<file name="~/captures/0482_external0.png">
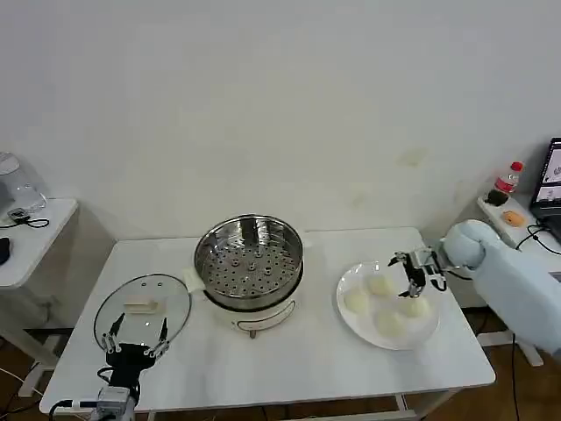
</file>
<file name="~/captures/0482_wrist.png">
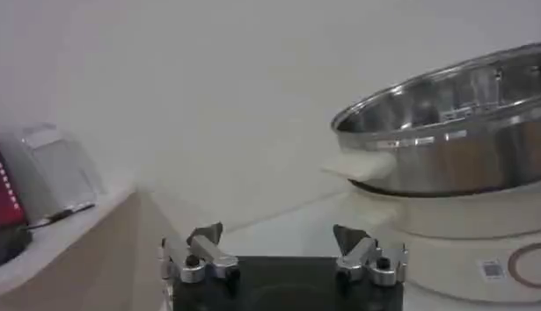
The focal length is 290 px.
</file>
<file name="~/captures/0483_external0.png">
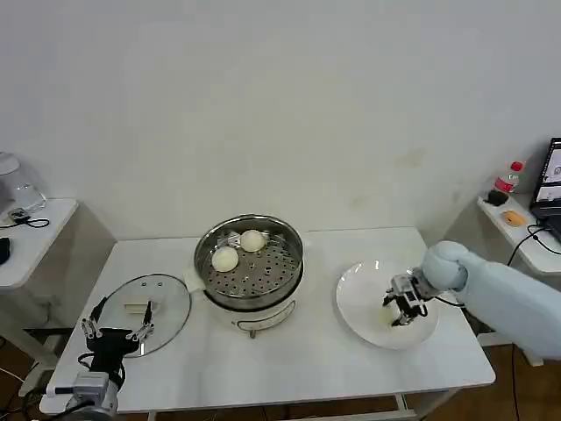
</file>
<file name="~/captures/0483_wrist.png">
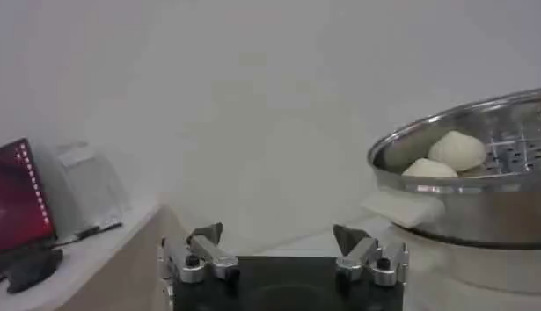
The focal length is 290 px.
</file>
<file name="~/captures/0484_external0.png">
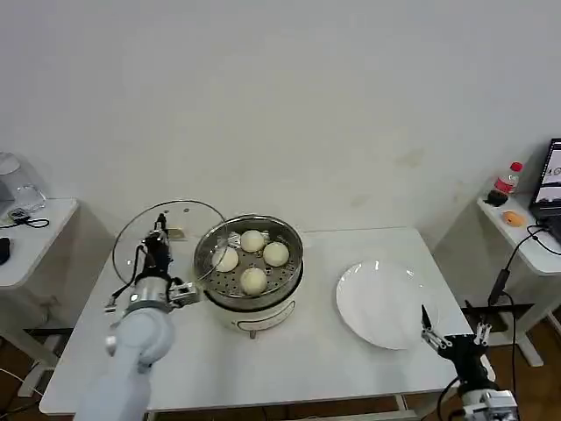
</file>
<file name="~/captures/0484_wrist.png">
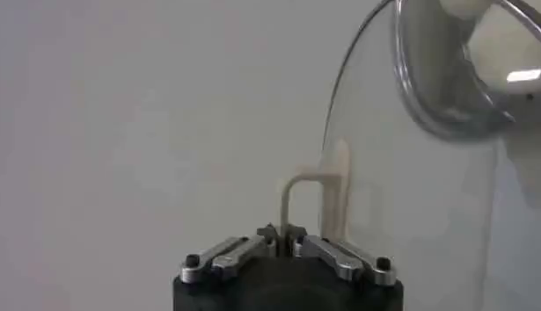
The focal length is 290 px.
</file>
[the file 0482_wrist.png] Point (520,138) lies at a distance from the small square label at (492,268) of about 0.149 metres.
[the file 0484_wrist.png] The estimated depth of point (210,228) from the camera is 0.548 metres.
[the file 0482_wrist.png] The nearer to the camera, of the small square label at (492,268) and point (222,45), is the small square label at (492,268).
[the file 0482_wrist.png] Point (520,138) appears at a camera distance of 0.246 metres.
